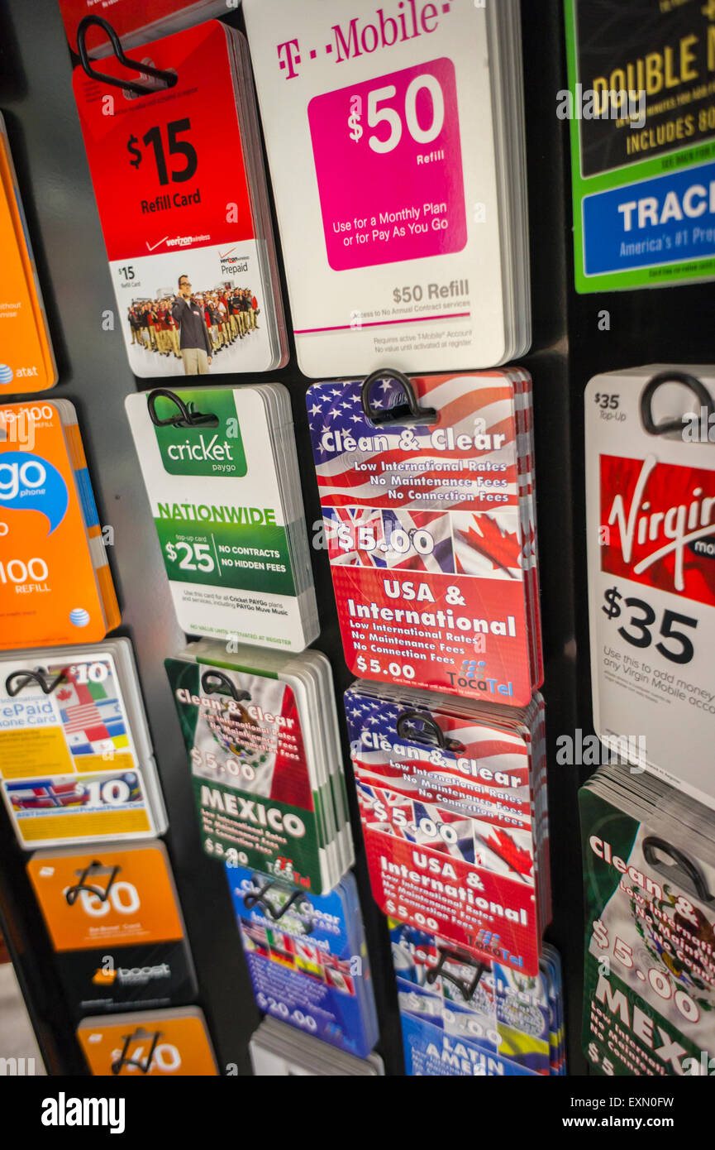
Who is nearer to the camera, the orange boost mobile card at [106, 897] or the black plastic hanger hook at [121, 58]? The black plastic hanger hook.
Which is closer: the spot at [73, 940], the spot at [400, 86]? The spot at [400, 86].
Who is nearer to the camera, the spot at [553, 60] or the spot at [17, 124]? The spot at [553, 60].
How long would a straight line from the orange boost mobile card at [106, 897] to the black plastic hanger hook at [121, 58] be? 12 inches.
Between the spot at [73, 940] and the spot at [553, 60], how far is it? 14 inches.
